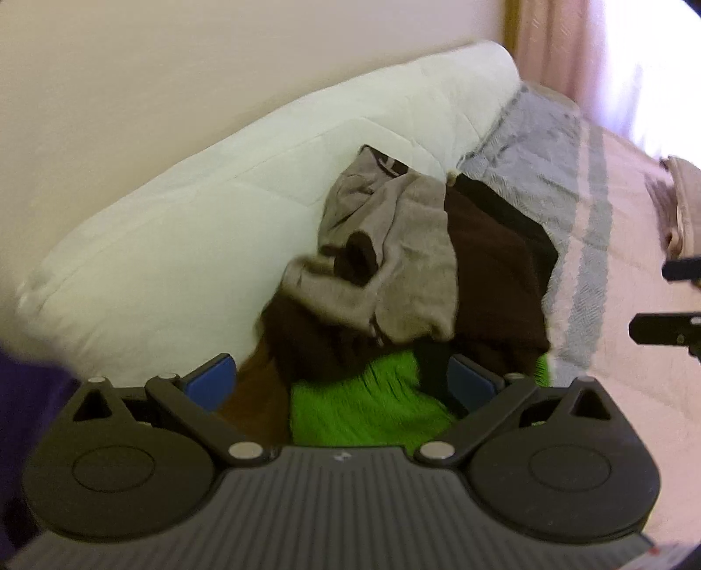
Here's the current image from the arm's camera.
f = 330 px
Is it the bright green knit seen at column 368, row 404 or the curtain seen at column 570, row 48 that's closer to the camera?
bright green knit
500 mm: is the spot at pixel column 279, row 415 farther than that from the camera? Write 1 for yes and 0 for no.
0
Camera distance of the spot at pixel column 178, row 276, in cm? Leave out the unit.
27.0
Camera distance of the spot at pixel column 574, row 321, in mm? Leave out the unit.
419
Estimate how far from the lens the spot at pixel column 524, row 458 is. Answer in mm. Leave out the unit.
55
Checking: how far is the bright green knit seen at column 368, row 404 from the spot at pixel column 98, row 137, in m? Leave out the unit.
0.414
